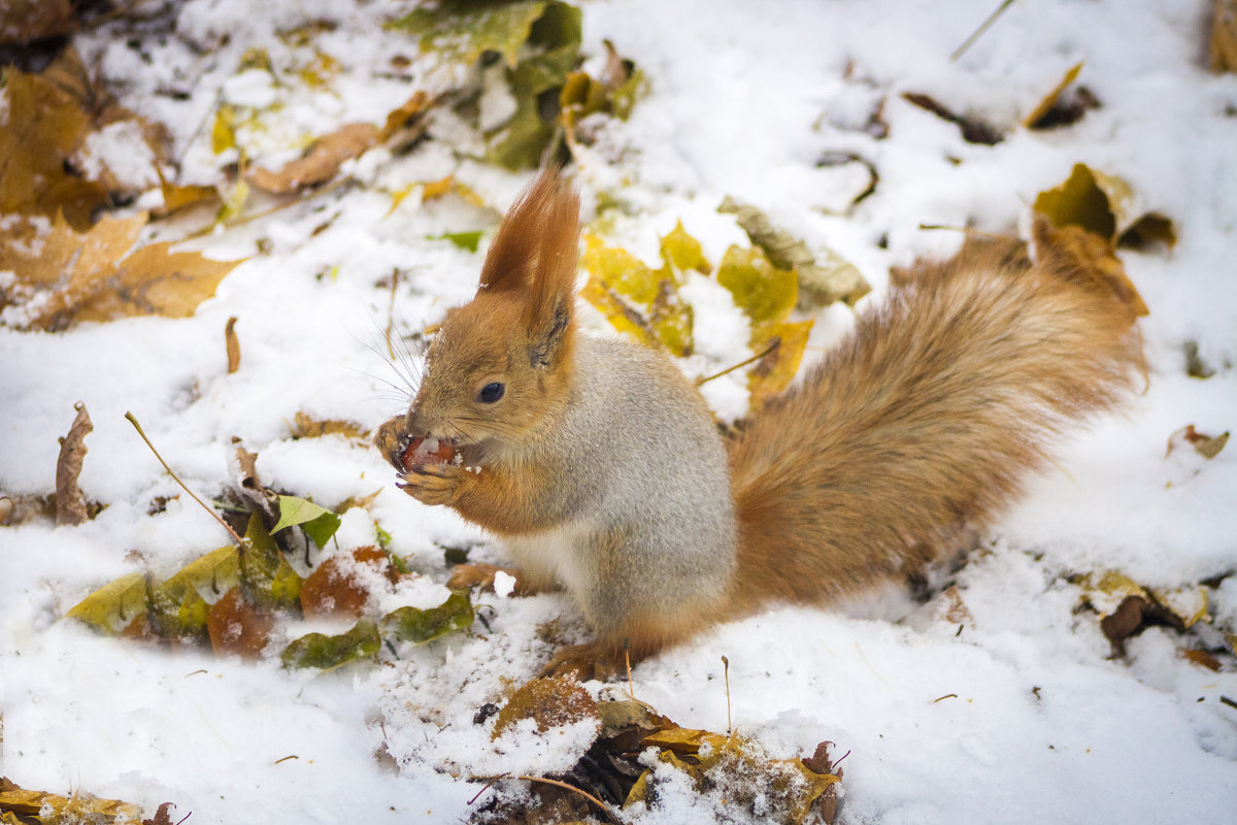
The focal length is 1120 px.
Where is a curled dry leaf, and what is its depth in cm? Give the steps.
Location: (799, 260)
Edge pixels: (722, 202), (858, 299)
Span in the image = √((858 − 722)² + (299 − 202)²) = 167 px
Actual span ≈ 6.7 cm
Distance from the camera = focal length × actual span ÷ span in the image = 1120 × 6.7 ÷ 167 = 44.9 cm
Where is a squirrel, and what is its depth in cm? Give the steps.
Location: (783, 472)
Edge pixels: (406, 485), (1142, 367)
Span in the image = √((1142 − 406)² + (485 − 367)²) = 745 px
Actual span ≈ 24.5 cm
Distance from the camera = focal length × actual span ÷ span in the image = 1120 × 24.5 ÷ 745 = 36.8 cm
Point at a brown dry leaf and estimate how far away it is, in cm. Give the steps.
Location: (155, 285)
Edge pixels: (73, 310), (239, 262)
Span in the image = √((239 − 73)² + (310 − 262)²) = 173 px
Actual span ≈ 6.6 cm
Distance from the camera = focal length × actual span ÷ span in the image = 1120 × 6.6 ÷ 173 = 42.7 cm
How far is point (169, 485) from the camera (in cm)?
38.2
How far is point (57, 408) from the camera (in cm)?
39.4
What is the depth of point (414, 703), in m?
0.340
